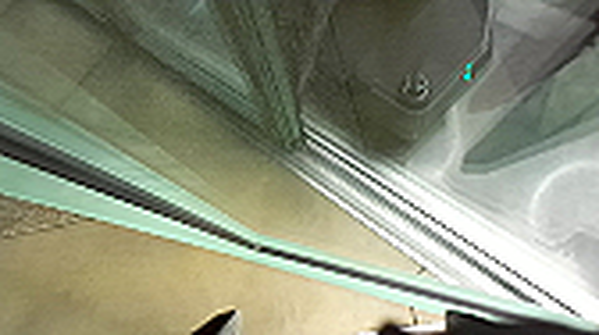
[request] In this image, is the point at column 26, row 308 over 0.6 m away from the camera?
[reply] Yes
[request] From the point at column 247, row 294, how far is the point at column 194, row 279? Use a full sentence.
[reply] From the point at column 247, row 294 to the point at column 194, row 279 it is 0.2 m.
[request] 2 m — is the point at column 33, row 240 closer than that to the camera?
[reply] Yes
[request] Of the point at column 269, row 176 and the point at column 65, row 244, which one is farther from the camera? Use a full sentence.
[reply] From the camera's viewpoint, the farther of the point at column 65, row 244 and the point at column 269, row 176 is the point at column 65, row 244.
[request] Estimate how far from the lens the point at column 265, row 290 is. Use a full sentence.
[reply] The z-distance from the camera to the point at column 265, row 290 is 1.2 m.
[request] Quick one: depth of the point at column 194, row 279? Use a full sentence.
[reply] The camera sees the point at column 194, row 279 at a depth of 1.2 m.
[request] Camera-to-point at column 247, row 294 range? Use a full sentence.
[reply] By my estimate, the point at column 247, row 294 is 1.2 m from the camera.
